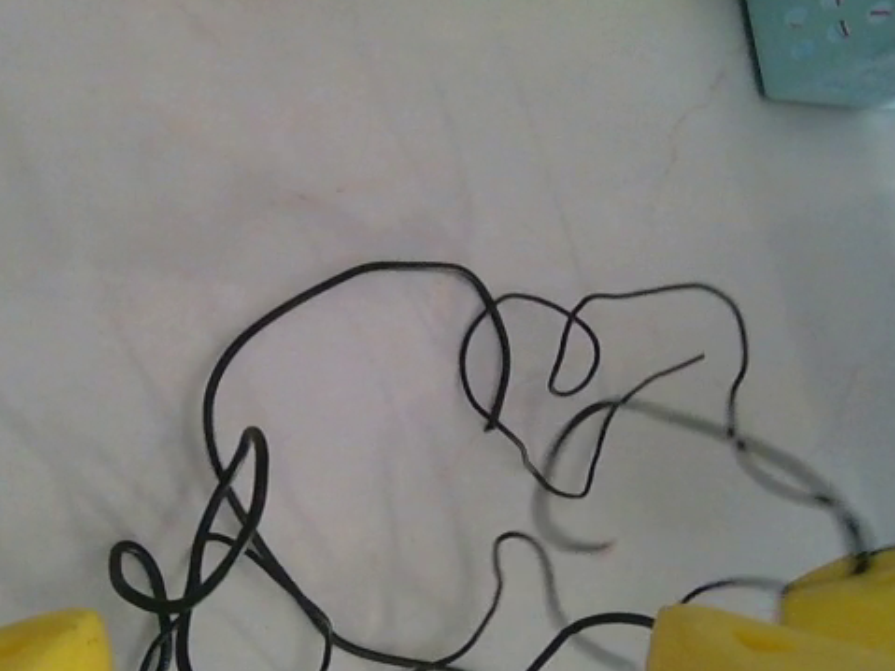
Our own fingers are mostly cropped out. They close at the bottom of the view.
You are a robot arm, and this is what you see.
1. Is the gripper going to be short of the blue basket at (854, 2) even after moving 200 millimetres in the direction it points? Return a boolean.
True
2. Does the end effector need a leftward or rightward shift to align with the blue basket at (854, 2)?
Right.
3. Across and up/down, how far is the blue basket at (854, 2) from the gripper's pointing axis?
201 millimetres right, then 79 millimetres up.
